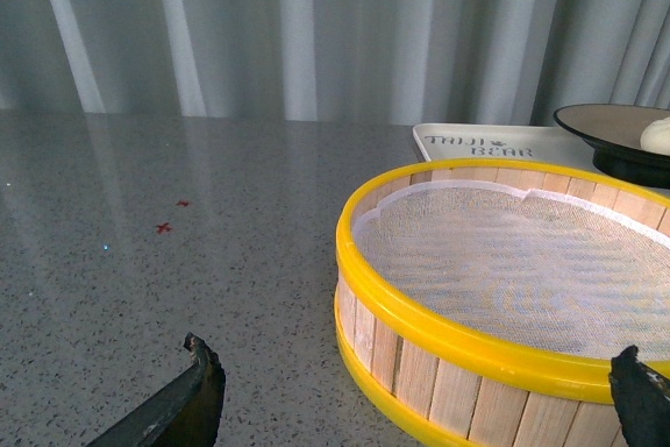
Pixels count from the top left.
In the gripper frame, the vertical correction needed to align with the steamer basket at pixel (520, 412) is 6 cm down.
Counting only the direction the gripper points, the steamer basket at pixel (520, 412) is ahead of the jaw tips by 5 cm.
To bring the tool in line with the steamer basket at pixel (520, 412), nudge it right.
